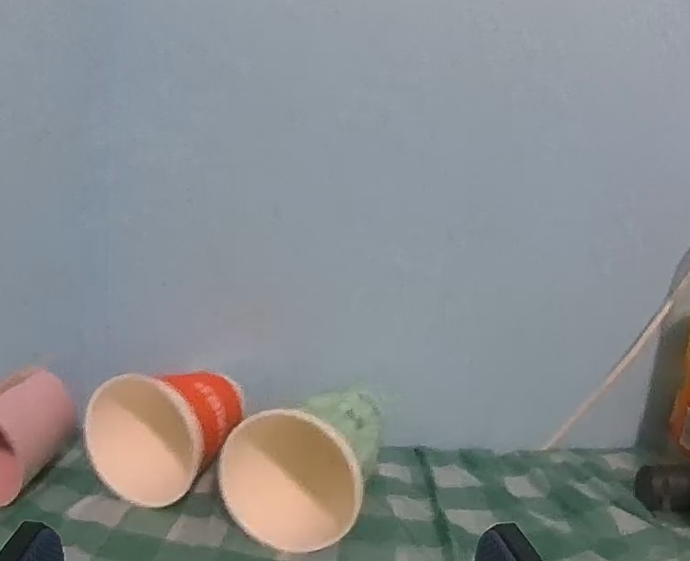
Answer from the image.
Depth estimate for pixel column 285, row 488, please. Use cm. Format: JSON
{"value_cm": 33}

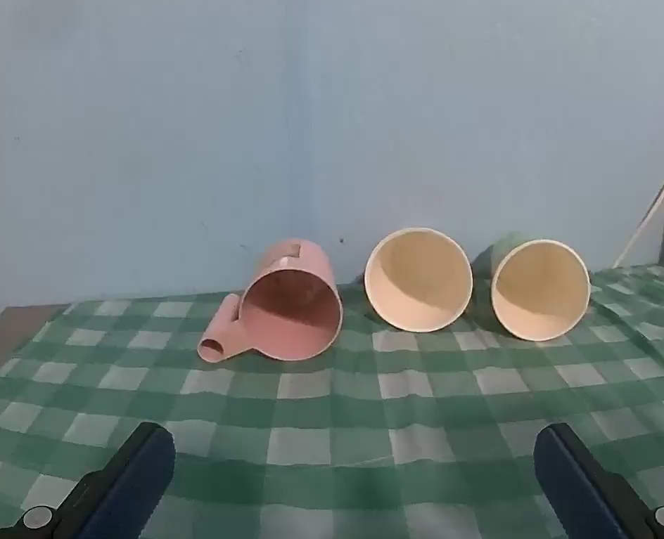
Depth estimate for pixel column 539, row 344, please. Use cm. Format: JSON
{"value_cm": 33}

